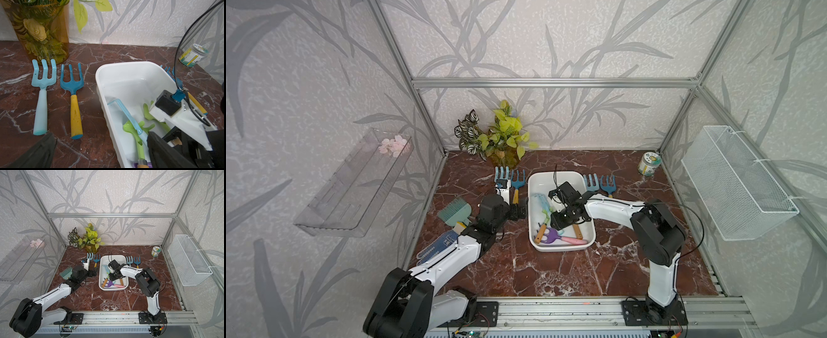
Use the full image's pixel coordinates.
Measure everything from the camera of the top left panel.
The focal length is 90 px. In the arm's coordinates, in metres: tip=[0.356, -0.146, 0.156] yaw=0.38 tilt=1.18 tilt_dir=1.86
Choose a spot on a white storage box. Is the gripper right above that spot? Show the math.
White storage box: at (121, 63)
Spot straight below the gripper: (86, 153)
Error right in the image ≈ 0.081 m
Error up in the image ≈ 0.211 m
Image right, in the arm's axes = (cos(yaw), sin(yaw)) = (cos(0.38), sin(0.38)) = (0.929, 0.371)
Image up, in the arm's axes = (-sin(yaw), cos(yaw)) = (-0.371, 0.929)
Move = error right × image right + error up × image up = 0.081 × (0.929, 0.371) + 0.211 × (-0.371, 0.929) = (-0.003, 0.226) m
Target = tip + move = (0.356, -0.146) + (-0.003, 0.226) = (0.353, 0.080) m
Distance to move = √((-0.003)² + 0.226²) = 0.226 m
Lined up (within 0.02 m)? 0.226 ≥ 0.02, so no
